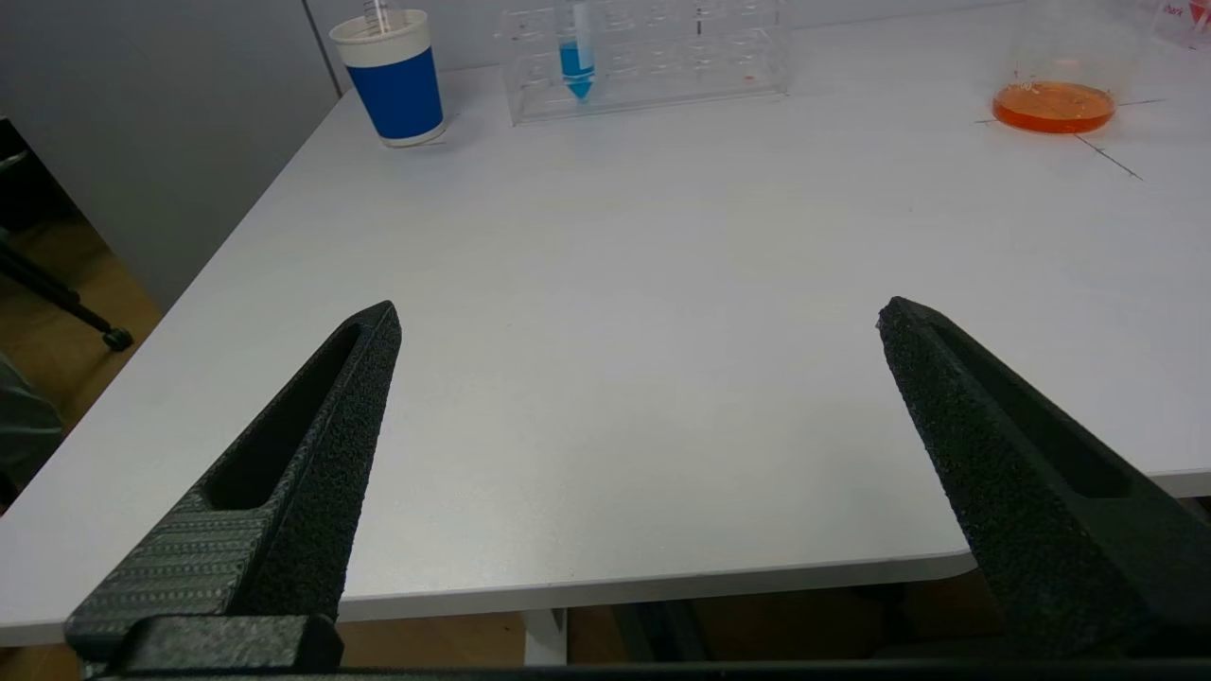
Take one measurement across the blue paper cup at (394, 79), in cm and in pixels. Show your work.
Real size ≈ 6.4 cm
Endpoints: (355, 87), (434, 71)
Apparent size = √((434 - 355)² + (87 - 71)²) = 81 px
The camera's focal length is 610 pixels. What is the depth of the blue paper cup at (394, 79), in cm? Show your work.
Distance = focal length · real size / apparent size = 610 · 6.4 / 81 = 48.2 cm
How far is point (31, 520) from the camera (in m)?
0.270
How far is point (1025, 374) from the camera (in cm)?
26.3
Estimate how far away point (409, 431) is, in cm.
28.1
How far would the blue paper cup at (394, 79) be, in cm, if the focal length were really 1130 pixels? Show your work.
Distance = focal length · real size / apparent size = 1130 · 6.4 / 81 = 89.3 cm
